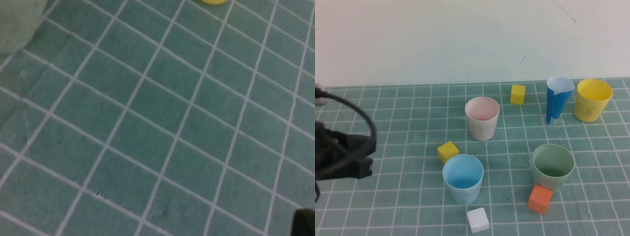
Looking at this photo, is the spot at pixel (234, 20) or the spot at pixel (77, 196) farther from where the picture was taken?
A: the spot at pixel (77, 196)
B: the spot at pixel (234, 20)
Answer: B
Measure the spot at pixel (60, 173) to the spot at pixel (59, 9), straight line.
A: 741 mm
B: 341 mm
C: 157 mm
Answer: C
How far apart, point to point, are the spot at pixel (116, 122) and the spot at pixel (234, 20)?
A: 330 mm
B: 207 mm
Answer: B
